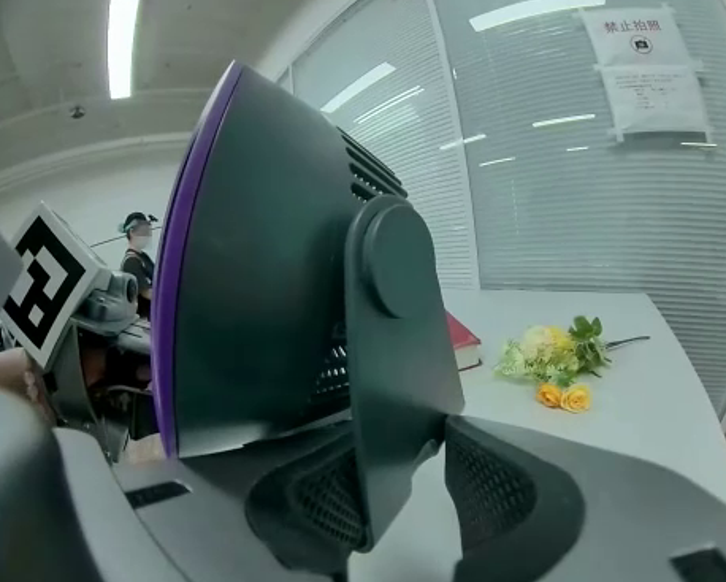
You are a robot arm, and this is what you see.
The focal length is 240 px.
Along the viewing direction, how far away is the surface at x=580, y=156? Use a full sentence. The camera depth at the surface at x=580, y=156 is 50.8 centimetres.
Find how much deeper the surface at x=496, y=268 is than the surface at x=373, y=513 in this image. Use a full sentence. Compared with the surface at x=373, y=513, the surface at x=496, y=268 is farther from the lens by 75.5 centimetres.
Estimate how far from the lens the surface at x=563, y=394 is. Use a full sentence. From the viewpoint of this photo, the surface at x=563, y=394 is 23.3 centimetres away.
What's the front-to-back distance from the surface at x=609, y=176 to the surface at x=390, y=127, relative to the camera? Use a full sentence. In this image, the surface at x=390, y=127 is behind the surface at x=609, y=176 by roughly 54.3 centimetres.
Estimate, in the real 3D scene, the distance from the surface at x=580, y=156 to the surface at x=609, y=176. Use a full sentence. The distance separating the surface at x=580, y=156 and the surface at x=609, y=176 is roughly 11.4 centimetres.
